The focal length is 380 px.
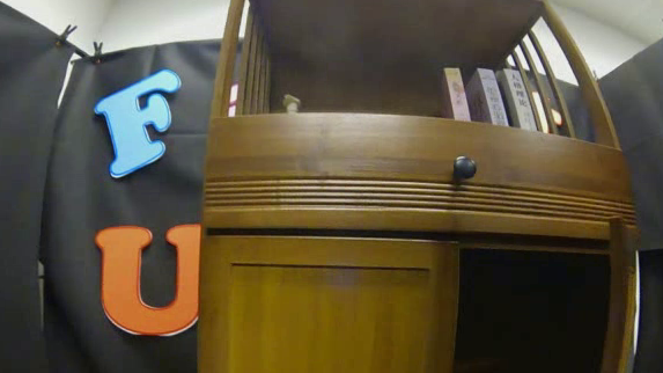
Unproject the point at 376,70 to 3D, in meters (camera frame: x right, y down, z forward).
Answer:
(0.117, -0.337, 0.891)

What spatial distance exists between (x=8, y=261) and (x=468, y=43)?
1159mm

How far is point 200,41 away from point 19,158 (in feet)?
2.255

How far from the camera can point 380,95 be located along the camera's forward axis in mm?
941

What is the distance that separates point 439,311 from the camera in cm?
35.0

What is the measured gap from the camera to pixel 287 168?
0.386 m

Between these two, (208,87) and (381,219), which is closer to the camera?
(381,219)

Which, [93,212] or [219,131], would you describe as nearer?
[219,131]

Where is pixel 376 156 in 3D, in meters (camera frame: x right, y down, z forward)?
(0.048, -0.037, 0.395)

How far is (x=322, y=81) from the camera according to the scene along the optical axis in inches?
36.62

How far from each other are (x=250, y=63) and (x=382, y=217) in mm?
435

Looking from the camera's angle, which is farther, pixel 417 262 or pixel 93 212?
pixel 93 212

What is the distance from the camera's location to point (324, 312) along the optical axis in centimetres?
34.5

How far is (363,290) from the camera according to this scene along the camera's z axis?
352mm

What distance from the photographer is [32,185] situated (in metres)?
0.680

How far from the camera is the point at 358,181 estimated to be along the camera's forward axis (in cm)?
38.2

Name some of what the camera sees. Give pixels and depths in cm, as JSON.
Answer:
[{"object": "knob", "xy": [464, 168], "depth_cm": 37.9}, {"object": "wooden shoe cabinet", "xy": [411, 189], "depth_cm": 38.0}]

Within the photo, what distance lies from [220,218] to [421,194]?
0.684ft
